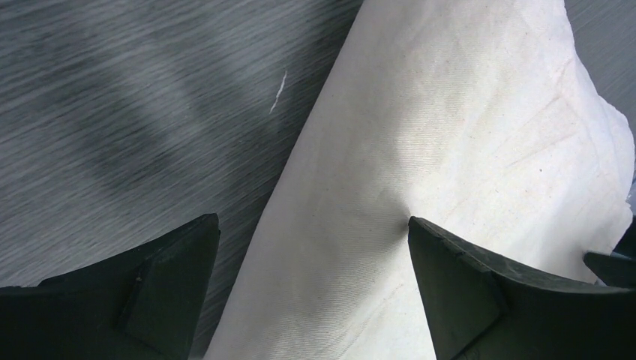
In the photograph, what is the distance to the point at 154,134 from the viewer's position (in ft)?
0.52

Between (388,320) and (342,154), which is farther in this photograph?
(388,320)

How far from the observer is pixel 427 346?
0.20 m

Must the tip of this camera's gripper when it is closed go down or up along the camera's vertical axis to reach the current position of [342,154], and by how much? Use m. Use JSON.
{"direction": "up", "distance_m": 0.031}

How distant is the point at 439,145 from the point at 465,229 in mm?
63

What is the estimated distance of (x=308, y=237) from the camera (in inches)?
6.01

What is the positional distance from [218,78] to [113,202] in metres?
0.08

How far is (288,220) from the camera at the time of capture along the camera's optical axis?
6.06 inches

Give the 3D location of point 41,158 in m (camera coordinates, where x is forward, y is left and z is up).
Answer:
(0.139, 0.120, 0.010)

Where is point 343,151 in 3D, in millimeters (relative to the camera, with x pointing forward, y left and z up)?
(152, -12, 14)

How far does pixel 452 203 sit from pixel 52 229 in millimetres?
201

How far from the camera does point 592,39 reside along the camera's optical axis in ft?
1.16

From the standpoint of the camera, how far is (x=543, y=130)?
8.15 inches

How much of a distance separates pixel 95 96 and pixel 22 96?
2.5 centimetres

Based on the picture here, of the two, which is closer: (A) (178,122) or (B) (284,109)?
(A) (178,122)

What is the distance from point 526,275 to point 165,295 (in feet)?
0.33

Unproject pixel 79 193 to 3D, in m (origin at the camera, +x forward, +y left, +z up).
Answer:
(0.150, 0.111, -0.005)

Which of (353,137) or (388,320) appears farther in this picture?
(388,320)

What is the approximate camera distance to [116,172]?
155 mm

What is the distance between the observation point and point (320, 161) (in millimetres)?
153

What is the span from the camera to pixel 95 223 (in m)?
0.16

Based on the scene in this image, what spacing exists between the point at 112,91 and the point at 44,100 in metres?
0.03

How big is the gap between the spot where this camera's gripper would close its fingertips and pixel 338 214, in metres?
0.01

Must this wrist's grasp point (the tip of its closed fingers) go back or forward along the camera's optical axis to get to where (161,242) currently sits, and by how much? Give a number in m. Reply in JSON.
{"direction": "back", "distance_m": 0.045}

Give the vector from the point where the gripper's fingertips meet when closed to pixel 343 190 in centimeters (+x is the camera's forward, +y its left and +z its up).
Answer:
(0.3, -1.4, 1.4)
